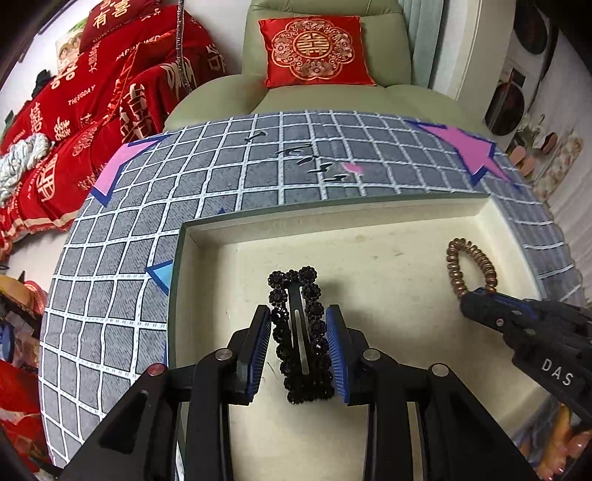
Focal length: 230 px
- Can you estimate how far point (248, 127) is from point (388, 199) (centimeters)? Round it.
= 23
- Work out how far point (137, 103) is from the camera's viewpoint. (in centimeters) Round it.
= 47
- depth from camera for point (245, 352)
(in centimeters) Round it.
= 8
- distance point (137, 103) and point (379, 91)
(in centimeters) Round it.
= 81
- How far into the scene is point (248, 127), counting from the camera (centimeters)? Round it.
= 28
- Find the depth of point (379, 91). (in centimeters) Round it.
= 61
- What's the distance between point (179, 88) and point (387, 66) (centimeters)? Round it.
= 84
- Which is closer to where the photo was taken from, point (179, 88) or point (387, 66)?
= point (179, 88)
